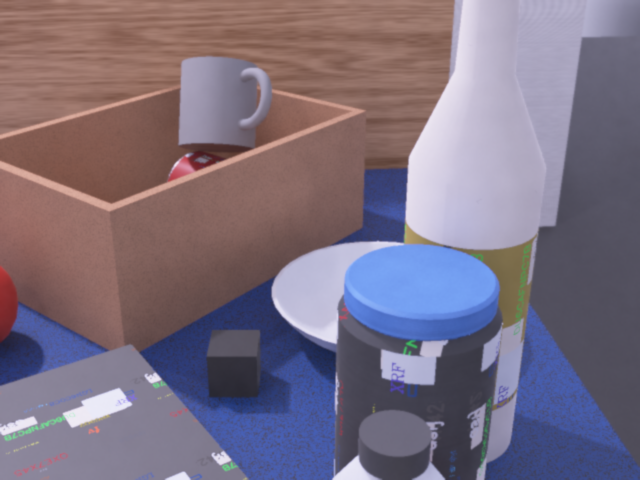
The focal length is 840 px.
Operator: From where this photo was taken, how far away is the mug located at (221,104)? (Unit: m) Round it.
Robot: The mug located at (221,104) sits about 0.75 m away.
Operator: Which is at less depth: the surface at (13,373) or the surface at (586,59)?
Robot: The surface at (13,373), by the look of it.
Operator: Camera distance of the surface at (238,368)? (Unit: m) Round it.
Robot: I'd estimate 0.57 m.
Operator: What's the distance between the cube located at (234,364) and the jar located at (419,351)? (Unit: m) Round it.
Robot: My estimate is 0.21 m.
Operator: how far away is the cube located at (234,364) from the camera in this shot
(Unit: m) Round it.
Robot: It's roughly 0.57 m from the lens.
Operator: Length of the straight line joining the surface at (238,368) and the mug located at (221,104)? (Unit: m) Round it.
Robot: Roughly 0.28 m in a straight line.
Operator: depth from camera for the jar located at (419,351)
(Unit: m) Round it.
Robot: Estimated at 0.39 m.
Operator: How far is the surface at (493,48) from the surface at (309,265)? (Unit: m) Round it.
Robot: They're about 0.31 m apart.
